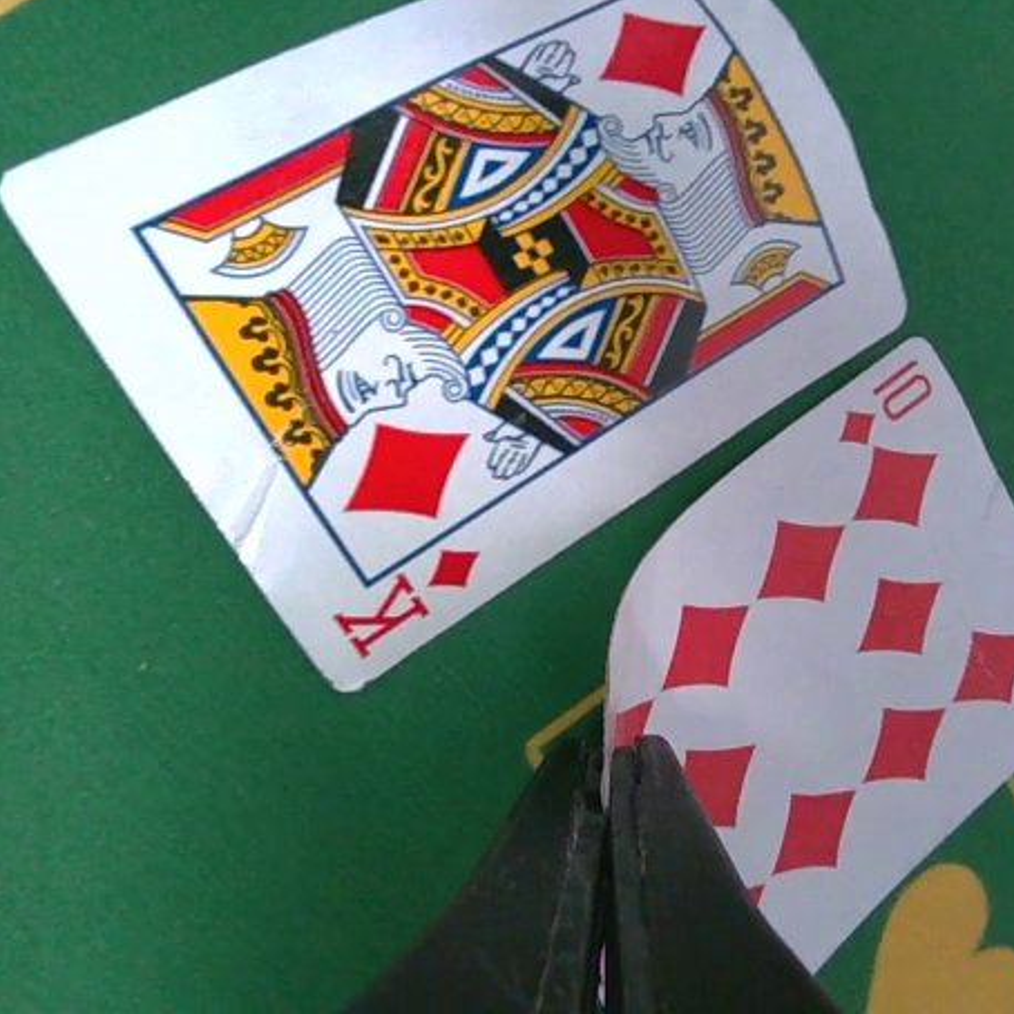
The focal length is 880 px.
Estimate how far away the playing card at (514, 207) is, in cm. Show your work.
True span ≈ 8.8 cm
Endpoints: (163, 445), (787, 24)
Span in the image = √((787 − 163)² + (445 − 24)²) = 753 px
Distance = focal length × true span ÷ span in the image = 880 × 8.8 ÷ 753 = 10.3 cm
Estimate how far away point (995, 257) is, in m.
0.123
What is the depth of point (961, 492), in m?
0.118
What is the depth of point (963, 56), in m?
0.121
